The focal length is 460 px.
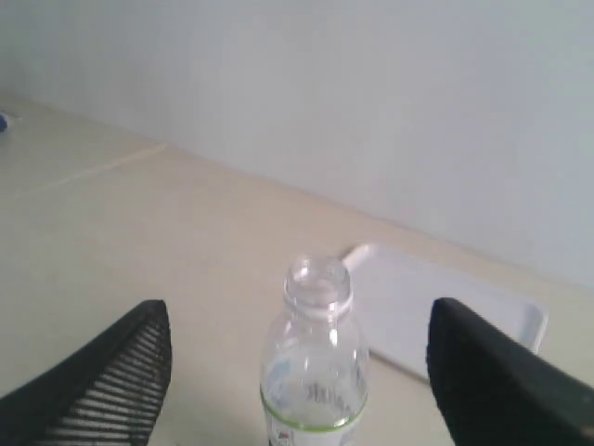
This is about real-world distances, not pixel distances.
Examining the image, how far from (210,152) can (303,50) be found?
36.5cm

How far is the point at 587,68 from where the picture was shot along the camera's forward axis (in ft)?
1.675

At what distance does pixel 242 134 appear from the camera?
0.916m

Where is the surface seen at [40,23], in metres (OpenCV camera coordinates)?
(-0.645, -0.457, 1.168)

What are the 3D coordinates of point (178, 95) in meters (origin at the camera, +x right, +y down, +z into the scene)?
(-0.248, -0.231, 0.973)

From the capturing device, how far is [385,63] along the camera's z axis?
65.4cm

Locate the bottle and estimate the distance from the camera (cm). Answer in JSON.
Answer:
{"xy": [315, 372], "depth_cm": 27.3}

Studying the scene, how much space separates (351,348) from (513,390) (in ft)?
0.672

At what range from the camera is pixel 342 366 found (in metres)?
0.275

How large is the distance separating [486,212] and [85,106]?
3.402 ft

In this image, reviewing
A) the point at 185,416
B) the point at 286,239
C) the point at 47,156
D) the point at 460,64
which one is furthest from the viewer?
the point at 47,156

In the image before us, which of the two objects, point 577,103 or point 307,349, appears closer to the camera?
point 307,349

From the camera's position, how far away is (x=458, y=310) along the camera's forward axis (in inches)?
4.04

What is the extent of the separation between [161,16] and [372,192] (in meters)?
0.532

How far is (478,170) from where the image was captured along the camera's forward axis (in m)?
0.643

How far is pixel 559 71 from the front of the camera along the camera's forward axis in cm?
52.9

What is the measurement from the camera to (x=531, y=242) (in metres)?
0.642

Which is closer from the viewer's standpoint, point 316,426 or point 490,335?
point 490,335
